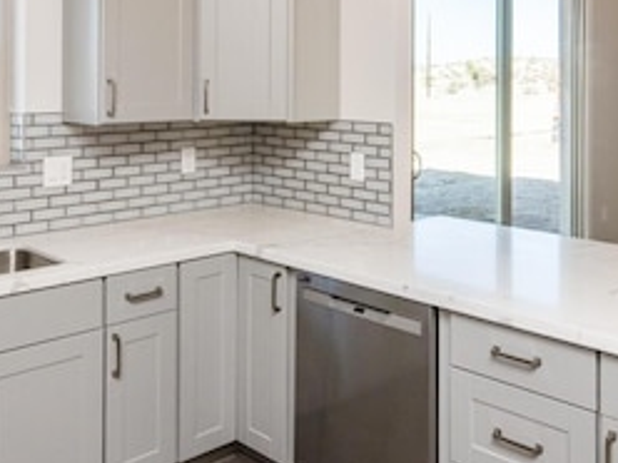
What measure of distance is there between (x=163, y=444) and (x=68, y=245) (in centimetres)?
80

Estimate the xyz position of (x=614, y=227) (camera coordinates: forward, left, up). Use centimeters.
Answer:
(701, -258, 6)

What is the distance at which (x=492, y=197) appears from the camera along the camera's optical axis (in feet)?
18.6

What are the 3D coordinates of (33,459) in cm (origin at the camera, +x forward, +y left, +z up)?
(258, 87, -70)

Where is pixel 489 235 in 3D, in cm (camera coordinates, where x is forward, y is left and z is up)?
(328, -72, 0)

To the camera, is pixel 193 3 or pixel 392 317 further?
pixel 193 3

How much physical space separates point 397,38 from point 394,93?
0.74 ft

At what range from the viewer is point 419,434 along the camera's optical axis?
2.52 metres

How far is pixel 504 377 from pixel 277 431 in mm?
1043

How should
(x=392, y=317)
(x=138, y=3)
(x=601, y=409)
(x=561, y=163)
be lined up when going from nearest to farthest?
(x=601, y=409) → (x=392, y=317) → (x=138, y=3) → (x=561, y=163)

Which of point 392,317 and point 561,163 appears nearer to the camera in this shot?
point 392,317

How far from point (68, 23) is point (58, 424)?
1.52m

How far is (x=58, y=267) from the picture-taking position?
2.57m

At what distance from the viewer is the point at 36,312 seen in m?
2.51

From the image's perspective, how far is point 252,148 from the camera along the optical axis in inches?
155

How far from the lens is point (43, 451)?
260 centimetres

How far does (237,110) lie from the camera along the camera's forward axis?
3293mm

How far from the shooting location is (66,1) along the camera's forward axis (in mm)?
3081

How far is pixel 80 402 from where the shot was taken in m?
2.67

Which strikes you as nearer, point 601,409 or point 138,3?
point 601,409

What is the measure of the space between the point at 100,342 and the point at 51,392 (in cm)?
22

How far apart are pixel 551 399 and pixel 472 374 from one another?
0.82 ft

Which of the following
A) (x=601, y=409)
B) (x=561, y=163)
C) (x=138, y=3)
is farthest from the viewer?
(x=561, y=163)
